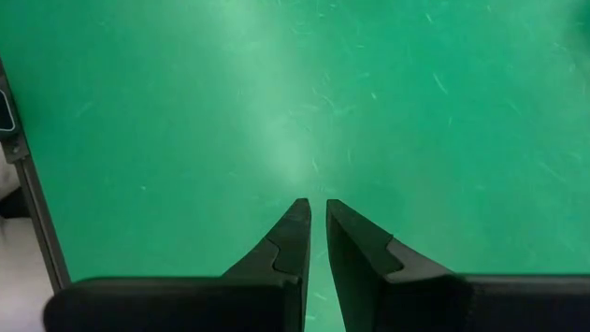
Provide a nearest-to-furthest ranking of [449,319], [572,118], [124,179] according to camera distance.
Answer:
[449,319]
[572,118]
[124,179]

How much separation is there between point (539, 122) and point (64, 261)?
40.5 centimetres

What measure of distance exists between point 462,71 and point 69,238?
358 millimetres

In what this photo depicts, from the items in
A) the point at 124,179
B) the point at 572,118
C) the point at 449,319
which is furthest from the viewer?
the point at 124,179

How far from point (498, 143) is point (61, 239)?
14.70 inches

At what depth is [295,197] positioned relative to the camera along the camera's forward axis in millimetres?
243

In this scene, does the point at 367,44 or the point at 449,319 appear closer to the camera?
the point at 449,319

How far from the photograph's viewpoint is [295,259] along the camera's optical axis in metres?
0.065

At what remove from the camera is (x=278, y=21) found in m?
0.251

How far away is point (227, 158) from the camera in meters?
0.253

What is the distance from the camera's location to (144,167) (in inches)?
10.37

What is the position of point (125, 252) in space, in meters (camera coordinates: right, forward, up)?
(-0.146, 0.263, -0.074)

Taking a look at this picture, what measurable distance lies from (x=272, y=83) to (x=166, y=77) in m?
0.095

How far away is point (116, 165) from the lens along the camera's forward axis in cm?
26.7

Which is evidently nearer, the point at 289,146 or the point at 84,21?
the point at 289,146

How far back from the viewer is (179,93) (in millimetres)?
261

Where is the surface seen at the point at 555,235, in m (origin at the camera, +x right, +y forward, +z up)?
(0.185, 0.215, -0.049)

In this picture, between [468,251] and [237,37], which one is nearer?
[468,251]

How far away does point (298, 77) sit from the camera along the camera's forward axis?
247mm

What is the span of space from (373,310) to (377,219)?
0.582ft

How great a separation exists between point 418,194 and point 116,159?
255mm

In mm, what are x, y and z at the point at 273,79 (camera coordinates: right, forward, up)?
(-18, 250, 70)

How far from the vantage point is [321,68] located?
0.802 feet
